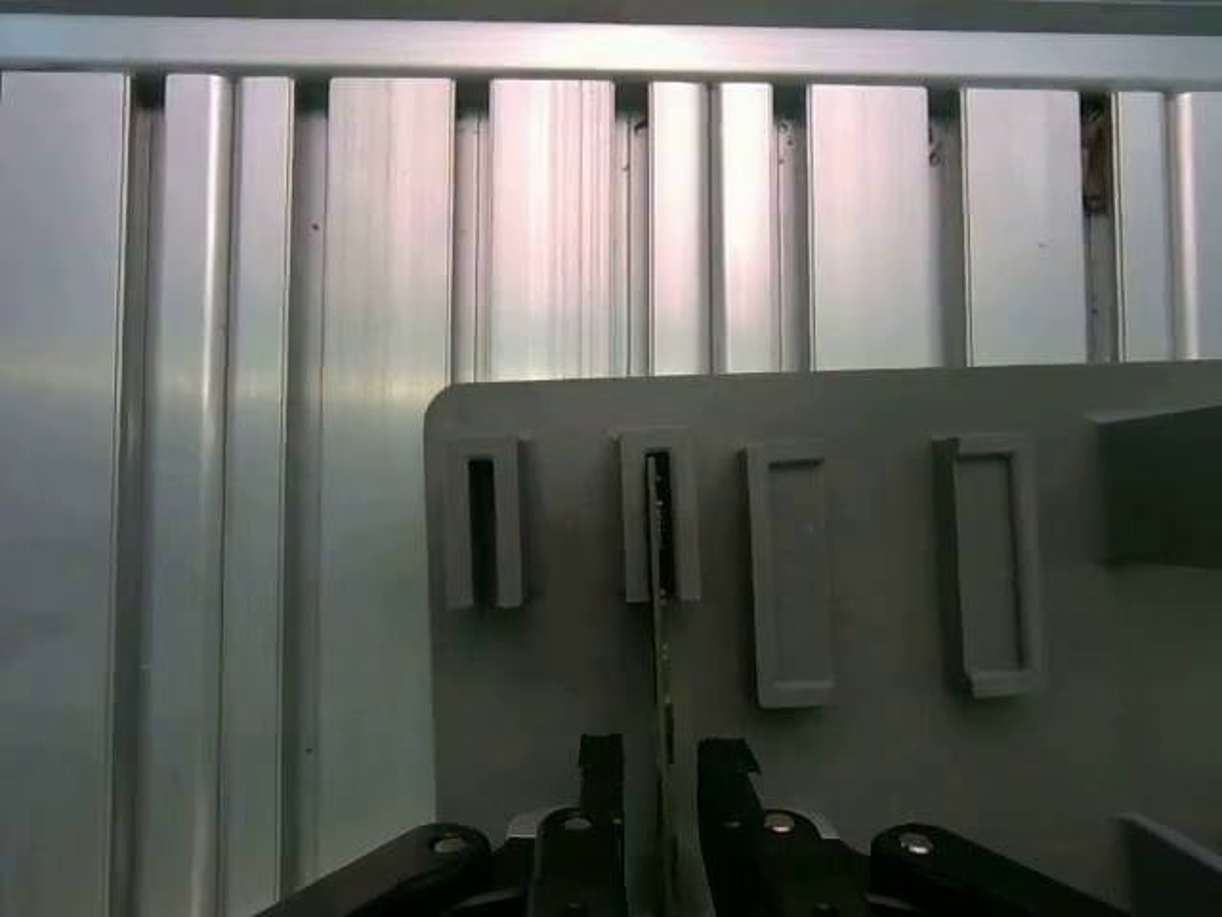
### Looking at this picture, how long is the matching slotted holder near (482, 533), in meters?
Around 0.034m.

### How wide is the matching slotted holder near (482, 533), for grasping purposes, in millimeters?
Around 16mm.

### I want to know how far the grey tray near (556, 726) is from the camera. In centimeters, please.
Around 17.4cm.

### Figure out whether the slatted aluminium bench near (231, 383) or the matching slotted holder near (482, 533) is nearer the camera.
The matching slotted holder.

